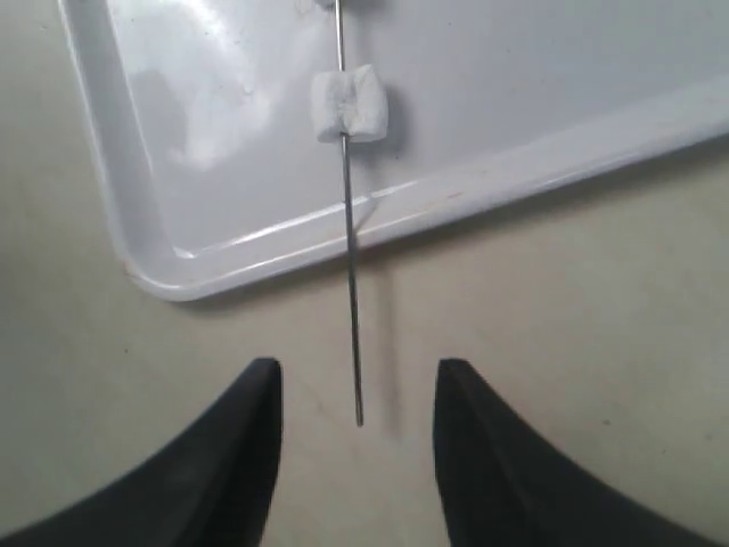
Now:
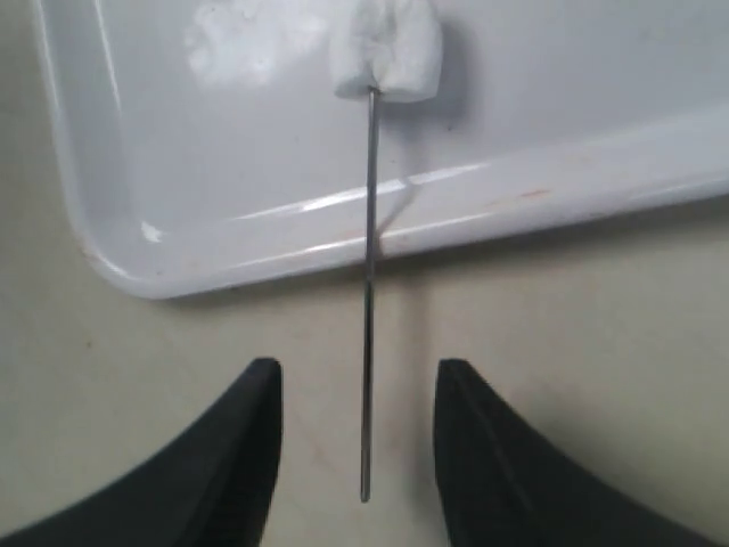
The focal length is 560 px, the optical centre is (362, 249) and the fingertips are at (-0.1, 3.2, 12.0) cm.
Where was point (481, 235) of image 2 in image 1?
[425, 225]
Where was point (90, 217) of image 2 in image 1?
[132, 244]
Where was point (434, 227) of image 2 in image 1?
[393, 224]
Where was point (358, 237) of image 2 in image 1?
[340, 236]
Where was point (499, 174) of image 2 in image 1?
[433, 184]
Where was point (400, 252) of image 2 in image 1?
[372, 243]
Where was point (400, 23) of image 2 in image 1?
[358, 90]
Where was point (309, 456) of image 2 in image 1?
[313, 409]
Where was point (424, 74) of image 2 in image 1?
[377, 122]
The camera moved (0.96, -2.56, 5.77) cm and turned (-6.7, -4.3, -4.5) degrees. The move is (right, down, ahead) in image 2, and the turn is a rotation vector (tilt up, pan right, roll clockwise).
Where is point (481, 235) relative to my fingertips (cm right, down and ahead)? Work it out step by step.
In image 1: (425, 225)
Lens distortion: small
Corrected for the turn = (425, 225) rotated by (6.7, 4.3, 4.5) degrees = (473, 165)
Parallax in y = 165 - 235 = -70 px
Pixels from centre = 165 - 249 = -84 px
Depth = (focal length * move down - pixels from centre * move ahead) / parallax = (560 * (-2.56) - (-84) * 5.77) / (-70) = (-1433.6 - (-484.68)) / (-70) = -948.92 / (-70) = 13.6 cm
Right of the camera = (x - centre x) * depth / focal length = (481 - 362) * 13.6 / 560 = 2.9 cm
Down from the camera = (y - centre y) * depth / focal length = (235 - 249) * 13.6 / 560 = -0.3 cm
From the fingertips = (right, down, depth) - fingertips = (2.9, -0.3, 13.6) - (-0.1, 3.2, 12.0) = (3.0, -3.5, 1.6) cm
Would closing now pinch that exact spot? no
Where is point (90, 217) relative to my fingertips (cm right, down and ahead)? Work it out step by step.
In image 1: (132, 244)
Lens distortion: small
Corrected for the turn = (132, 244) rotated by (6.7, 4.3, 4.5) degrees = (181, 163)
Parallax in x = 181 - 90 = 91 px
Pixels from centre = 181 - 362 = -181 px
Depth = (focal length * move right - pixels from centre * move ahead) / parallax = (560 * 0.96 - (-181) * 5.77) / 91 = (537.6 - (-1044.37)) / 91 = 1581.97 / 91 = 17.4 cm
Right of the camera = (x - centre x) * depth / focal length = (90 - 362) * 17.4 / 560 = -8.5 cm
Down from the camera = (y - centre y) * depth / focal length = (217 - 249) * 17.4 / 560 = -1.0 cm
From the fingertips = (right, down, depth) - fingertips = (-8.5, -1.0, 17.4) - (-0.1, 3.2, 12.0) = (-8.4, -4.2, 5.4) cm
Would closing now pinch that exact spot? no
